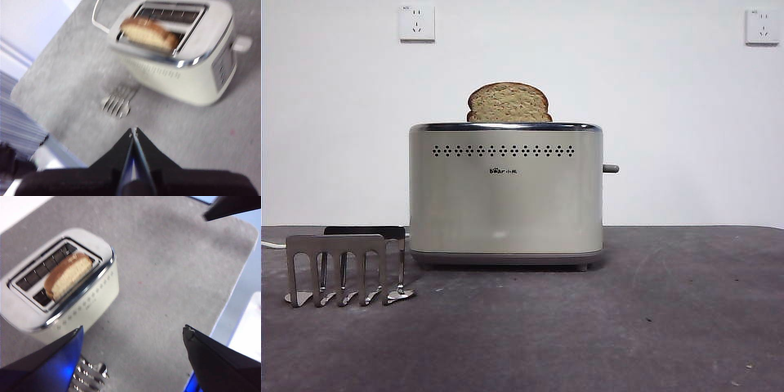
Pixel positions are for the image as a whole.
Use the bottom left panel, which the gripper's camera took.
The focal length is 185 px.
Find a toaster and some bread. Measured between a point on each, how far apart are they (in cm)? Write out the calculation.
Toaster: at (91, 301), depth ≈ 41.4 cm
Bread: at (67, 274), depth ≈ 33.0 cm
Gap across the image ≈ 5.7 cm
Depth gap = 41.4 - 33.0 = 8.4 cm
Distance = √(gap across the image² + depth gap²) = √(5.7² + 8.4²) = 10.2 cm
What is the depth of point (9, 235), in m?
0.667
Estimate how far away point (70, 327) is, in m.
0.401
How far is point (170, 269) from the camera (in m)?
0.611
